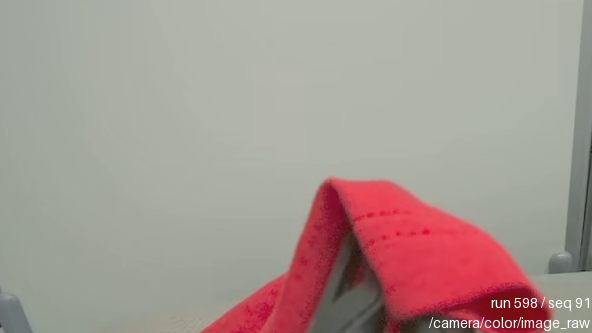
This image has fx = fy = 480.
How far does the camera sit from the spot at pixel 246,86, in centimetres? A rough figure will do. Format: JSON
{"answer_cm": 75}
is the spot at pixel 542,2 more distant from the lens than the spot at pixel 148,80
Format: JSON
{"answer": false}
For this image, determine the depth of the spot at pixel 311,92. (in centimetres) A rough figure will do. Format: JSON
{"answer_cm": 74}
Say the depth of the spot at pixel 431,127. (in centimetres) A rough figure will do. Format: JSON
{"answer_cm": 72}
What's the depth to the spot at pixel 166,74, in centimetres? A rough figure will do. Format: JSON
{"answer_cm": 76}
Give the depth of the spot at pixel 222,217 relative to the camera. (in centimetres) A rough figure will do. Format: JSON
{"answer_cm": 82}
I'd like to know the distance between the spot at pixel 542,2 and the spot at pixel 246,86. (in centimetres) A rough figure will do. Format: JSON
{"answer_cm": 45}
